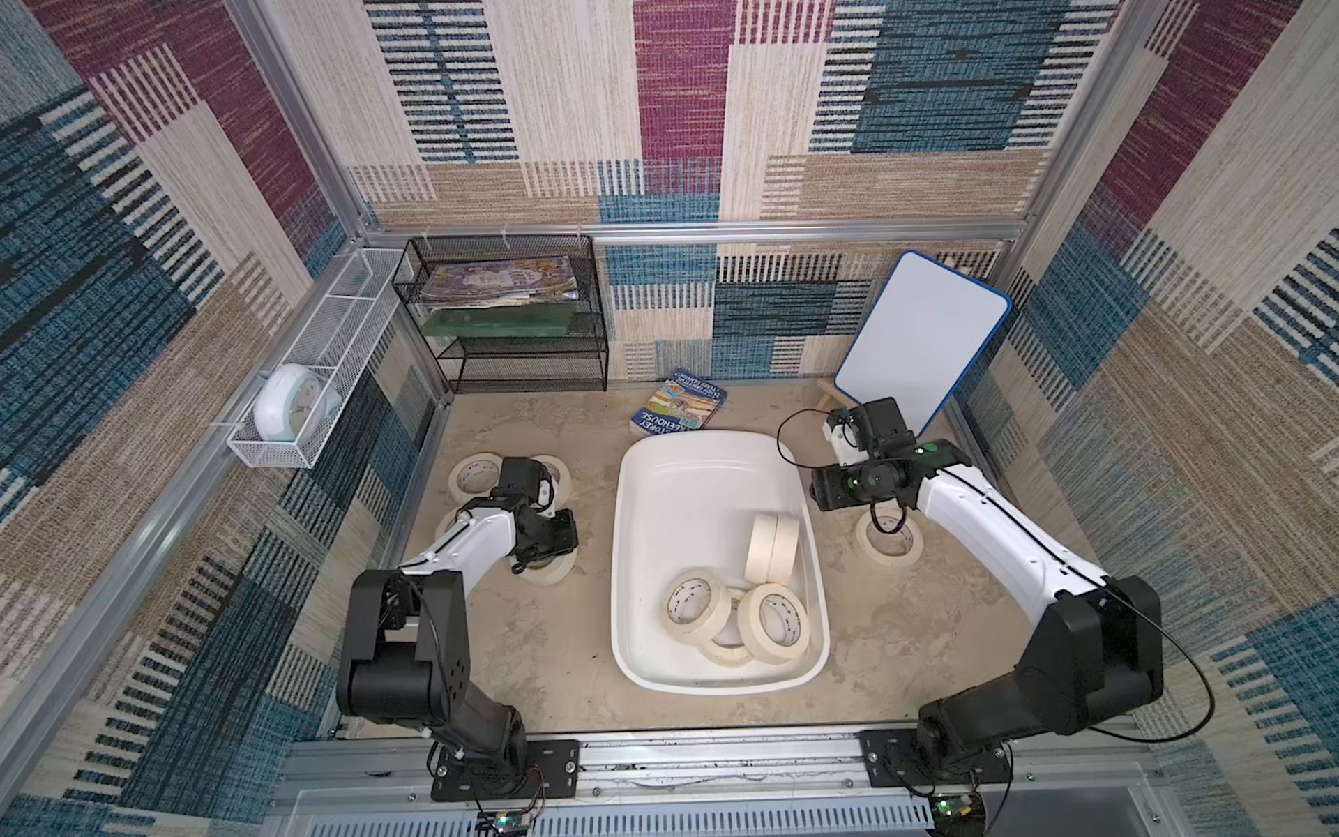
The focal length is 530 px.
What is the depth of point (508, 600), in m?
0.915
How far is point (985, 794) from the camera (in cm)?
73.2
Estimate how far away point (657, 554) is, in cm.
94.4
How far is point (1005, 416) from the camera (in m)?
1.078
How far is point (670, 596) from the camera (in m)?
0.872
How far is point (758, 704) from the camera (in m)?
0.804
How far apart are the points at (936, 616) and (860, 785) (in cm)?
29.6
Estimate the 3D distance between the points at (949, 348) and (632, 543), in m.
0.654
